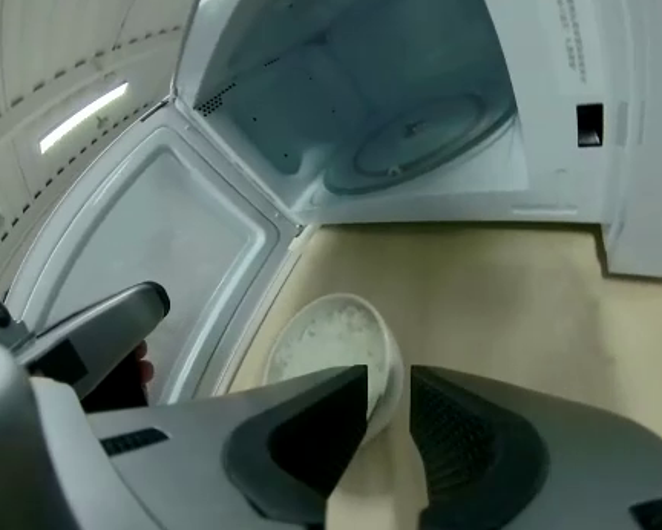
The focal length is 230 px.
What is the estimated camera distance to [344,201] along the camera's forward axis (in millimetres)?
243

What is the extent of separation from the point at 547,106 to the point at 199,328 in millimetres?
347

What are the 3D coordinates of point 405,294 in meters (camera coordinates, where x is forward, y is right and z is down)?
(0.179, 0.059, 0.025)

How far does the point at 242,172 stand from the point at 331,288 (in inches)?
7.24

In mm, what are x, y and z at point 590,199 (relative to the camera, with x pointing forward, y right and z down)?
(71, 134, -34)

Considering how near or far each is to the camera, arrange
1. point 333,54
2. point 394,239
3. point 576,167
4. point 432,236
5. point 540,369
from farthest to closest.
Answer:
point 333,54 → point 394,239 → point 432,236 → point 540,369 → point 576,167

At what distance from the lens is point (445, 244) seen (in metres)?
0.177

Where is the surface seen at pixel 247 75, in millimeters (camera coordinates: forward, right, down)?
(252, -121, -240)

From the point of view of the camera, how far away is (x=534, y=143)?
7.5cm

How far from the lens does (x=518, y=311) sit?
0.364ft

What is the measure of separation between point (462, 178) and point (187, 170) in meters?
0.286

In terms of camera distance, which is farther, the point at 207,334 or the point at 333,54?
the point at 333,54

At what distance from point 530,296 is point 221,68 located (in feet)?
1.073

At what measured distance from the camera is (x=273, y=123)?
0.294 metres

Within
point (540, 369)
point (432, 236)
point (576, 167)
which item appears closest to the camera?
point (576, 167)

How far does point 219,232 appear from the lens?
0.929ft

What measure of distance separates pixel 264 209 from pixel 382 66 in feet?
0.958

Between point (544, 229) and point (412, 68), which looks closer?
point (544, 229)

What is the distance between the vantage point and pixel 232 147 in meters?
0.263

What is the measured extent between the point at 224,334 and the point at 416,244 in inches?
9.44

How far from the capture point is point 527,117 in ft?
0.221

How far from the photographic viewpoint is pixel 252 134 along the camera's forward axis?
0.277 metres
